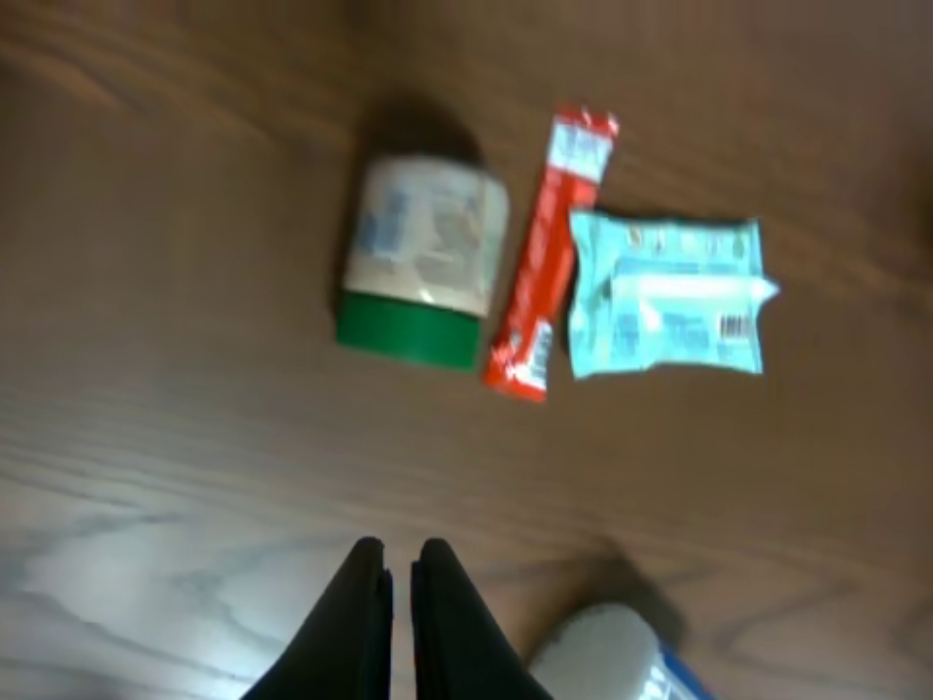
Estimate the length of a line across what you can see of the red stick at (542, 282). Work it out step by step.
Real size ≈ 16.2 cm
Opposite edges: (511, 396), (589, 111)
Size in the image = sqrt((589 - 511)^2 + (396 - 111)^2) = 295 px
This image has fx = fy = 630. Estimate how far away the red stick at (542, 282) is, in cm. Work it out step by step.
Distance from the camera = focal length * real size / size in the image = 630 * 16.2 / 295 = 34.6 cm
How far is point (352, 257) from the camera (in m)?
0.274
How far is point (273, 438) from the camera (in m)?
0.309
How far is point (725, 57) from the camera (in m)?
0.366
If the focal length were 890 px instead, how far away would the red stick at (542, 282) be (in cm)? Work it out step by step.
Distance from the camera = focal length * real size / size in the image = 890 * 16.2 / 295 = 48.9 cm
